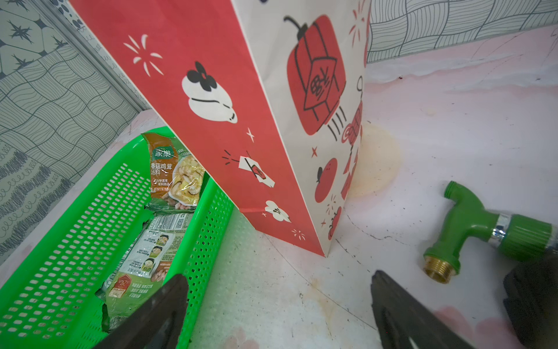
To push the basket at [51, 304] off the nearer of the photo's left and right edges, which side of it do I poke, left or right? right
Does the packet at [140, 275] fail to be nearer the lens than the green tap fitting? yes
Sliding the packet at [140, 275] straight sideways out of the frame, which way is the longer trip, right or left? right
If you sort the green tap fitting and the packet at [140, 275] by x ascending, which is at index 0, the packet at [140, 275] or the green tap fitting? the packet
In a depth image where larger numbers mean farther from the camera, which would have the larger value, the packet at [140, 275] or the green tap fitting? the packet
